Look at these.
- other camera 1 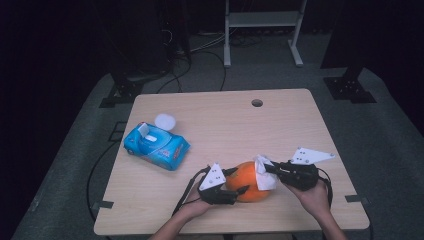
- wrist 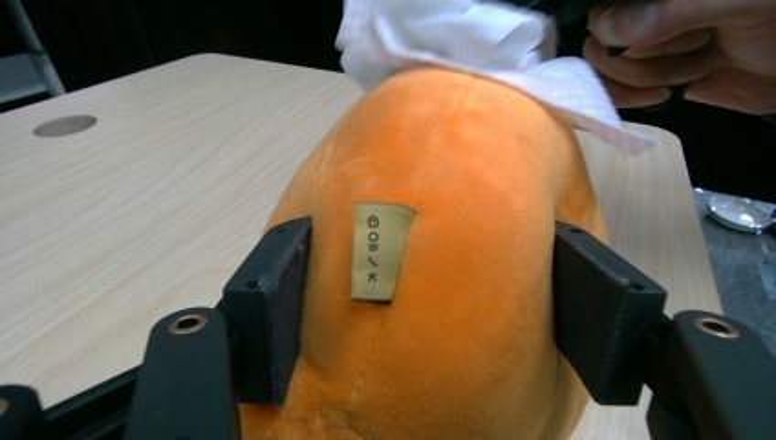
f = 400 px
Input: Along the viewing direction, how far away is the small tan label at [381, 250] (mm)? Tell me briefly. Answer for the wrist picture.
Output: Looks like 76 mm.
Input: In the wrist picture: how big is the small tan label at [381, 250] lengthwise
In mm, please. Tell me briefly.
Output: It comes to about 18 mm.
